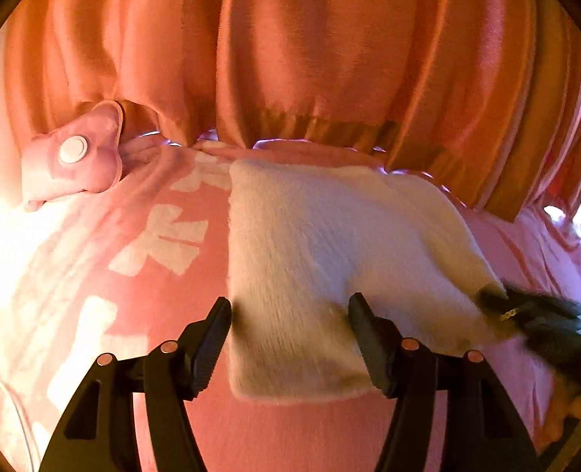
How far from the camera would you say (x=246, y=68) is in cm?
28.3

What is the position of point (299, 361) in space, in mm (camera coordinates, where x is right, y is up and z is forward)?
(5, -66, 112)

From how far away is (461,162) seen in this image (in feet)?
1.14

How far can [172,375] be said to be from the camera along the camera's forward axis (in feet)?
0.20

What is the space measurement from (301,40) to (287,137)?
179mm

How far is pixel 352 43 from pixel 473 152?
11.21 inches

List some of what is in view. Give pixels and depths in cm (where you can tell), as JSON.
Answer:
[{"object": "orange curtain", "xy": [309, 63], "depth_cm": 28.1}, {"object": "pink blanket", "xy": [96, 276], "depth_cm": 17.1}, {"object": "fuzzy white folded garment", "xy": [328, 256]}]

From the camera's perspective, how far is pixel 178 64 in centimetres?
25.4

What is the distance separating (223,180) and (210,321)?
254mm

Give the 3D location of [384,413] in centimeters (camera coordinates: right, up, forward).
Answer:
(6.6, -12.4, 12.3)

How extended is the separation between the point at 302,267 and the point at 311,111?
0.30 metres

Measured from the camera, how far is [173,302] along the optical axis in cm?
17.0

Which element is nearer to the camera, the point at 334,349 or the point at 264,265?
the point at 334,349

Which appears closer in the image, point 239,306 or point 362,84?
point 239,306

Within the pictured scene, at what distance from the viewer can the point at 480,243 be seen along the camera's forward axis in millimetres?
289

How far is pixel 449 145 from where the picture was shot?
35.3cm

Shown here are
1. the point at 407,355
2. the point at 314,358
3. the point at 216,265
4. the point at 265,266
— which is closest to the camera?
the point at 407,355

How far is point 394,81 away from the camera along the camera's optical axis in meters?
0.29
